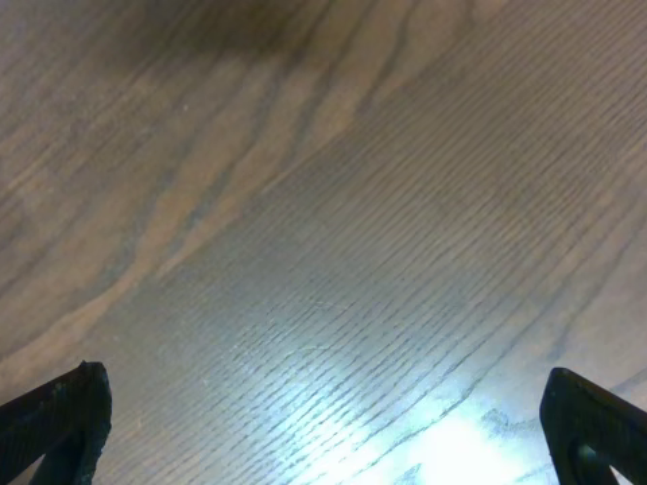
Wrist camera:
Give me the depth of point x=286, y=251. In inches, please. Number only. 9.5
At what distance from the camera does point x=150, y=66 appear? In inches, please. Number only. 9.0
How far off is point x=59, y=313 from whoever took this picture? In inches, please. Number only. 9.6
What depth does the camera see point x=367, y=213 at? In inches, please. Number only. 9.5
